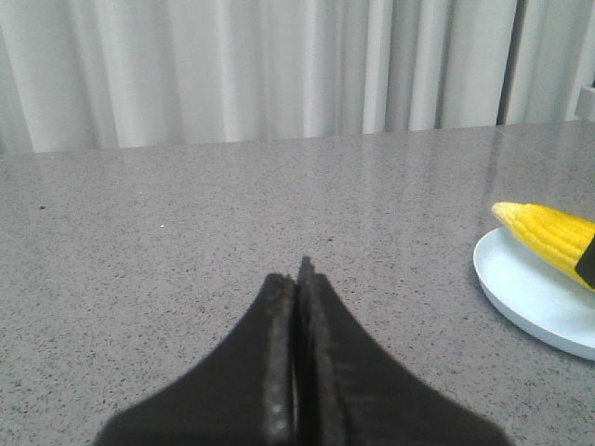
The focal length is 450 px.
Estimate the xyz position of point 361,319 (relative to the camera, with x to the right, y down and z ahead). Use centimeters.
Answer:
(5.1, 9.4, 36.7)

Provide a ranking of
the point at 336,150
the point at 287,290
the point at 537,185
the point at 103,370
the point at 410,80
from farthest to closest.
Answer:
1. the point at 410,80
2. the point at 336,150
3. the point at 537,185
4. the point at 103,370
5. the point at 287,290

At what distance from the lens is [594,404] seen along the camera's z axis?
0.290 metres

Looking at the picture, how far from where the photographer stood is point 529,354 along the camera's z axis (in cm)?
33.0

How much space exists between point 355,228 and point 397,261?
0.074 metres

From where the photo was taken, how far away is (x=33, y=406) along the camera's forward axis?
0.300 meters

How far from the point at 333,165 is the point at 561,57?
46.9cm

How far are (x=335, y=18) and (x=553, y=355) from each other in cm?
56.4

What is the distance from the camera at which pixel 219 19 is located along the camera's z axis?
0.679 metres

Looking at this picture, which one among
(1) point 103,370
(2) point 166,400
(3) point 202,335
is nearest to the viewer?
(2) point 166,400

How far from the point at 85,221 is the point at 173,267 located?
0.156 meters

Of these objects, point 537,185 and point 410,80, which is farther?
point 410,80

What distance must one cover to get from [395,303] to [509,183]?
30.1 cm

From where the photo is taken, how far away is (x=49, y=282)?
0.422 meters

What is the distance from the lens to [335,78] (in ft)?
2.479

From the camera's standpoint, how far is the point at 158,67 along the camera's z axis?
0.715 m

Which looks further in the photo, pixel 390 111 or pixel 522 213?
pixel 390 111

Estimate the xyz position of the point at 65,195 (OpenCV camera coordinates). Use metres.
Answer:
(-0.300, -0.009, 0.592)

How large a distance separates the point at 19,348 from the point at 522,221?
0.432 metres

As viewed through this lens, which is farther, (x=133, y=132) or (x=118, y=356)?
(x=133, y=132)

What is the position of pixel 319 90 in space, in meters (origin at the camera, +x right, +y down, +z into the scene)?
(0.034, -0.184, 0.748)

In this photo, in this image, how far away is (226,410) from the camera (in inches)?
2.44

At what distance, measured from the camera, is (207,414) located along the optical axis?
0.061 metres
